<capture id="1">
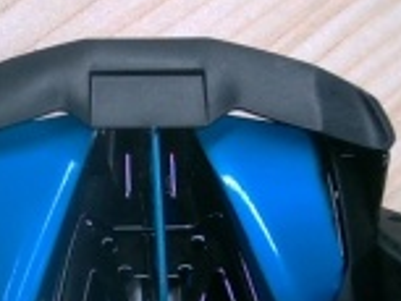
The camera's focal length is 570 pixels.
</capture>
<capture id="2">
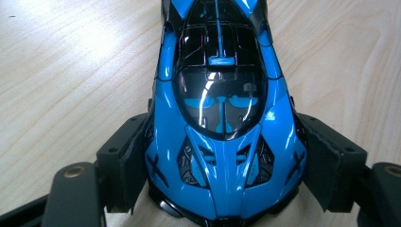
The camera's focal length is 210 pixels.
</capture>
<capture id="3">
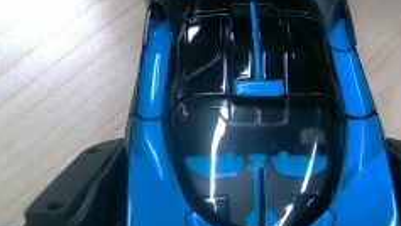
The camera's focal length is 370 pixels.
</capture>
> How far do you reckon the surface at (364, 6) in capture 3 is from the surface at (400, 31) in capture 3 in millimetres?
18 mm.
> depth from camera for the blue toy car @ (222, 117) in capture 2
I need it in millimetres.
77 mm.
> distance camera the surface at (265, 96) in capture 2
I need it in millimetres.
81 mm.
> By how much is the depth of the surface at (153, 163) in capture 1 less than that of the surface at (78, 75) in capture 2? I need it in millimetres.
56 mm.
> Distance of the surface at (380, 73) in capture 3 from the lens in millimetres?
133 mm.
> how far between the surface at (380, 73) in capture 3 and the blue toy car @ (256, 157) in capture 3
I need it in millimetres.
84 mm.
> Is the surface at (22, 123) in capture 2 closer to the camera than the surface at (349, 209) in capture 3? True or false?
False.
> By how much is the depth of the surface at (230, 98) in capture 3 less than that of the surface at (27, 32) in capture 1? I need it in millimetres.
56 mm.
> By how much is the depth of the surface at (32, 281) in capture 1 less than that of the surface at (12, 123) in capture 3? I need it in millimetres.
54 mm.
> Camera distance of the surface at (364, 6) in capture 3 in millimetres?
153 mm.
